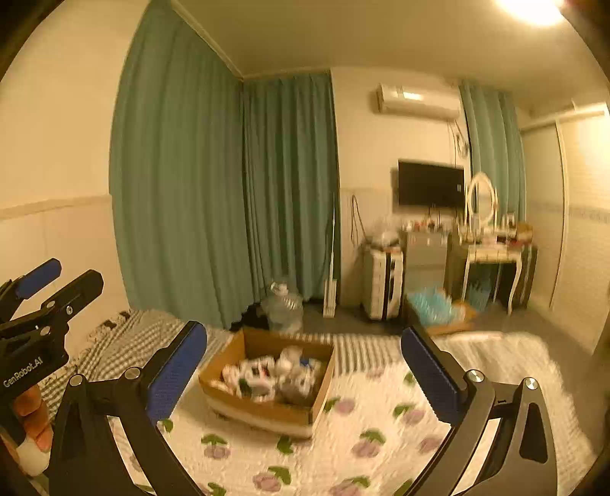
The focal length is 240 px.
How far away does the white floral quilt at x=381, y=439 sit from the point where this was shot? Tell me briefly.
The distance from the camera to the white floral quilt at x=381, y=439 is 0.308 m.

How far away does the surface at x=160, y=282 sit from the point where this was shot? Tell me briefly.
The distance from the camera to the surface at x=160, y=282 is 1.052 m.

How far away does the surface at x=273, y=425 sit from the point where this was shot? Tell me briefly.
The distance from the camera to the surface at x=273, y=425 is 0.330 m.

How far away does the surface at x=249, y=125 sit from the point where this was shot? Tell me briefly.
The distance from the camera to the surface at x=249, y=125 is 2.016 m.

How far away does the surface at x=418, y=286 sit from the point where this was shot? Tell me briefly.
The distance from the camera to the surface at x=418, y=286 is 1.768 m.

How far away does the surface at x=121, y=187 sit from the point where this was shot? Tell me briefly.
The distance from the camera to the surface at x=121, y=187 is 0.744 m.

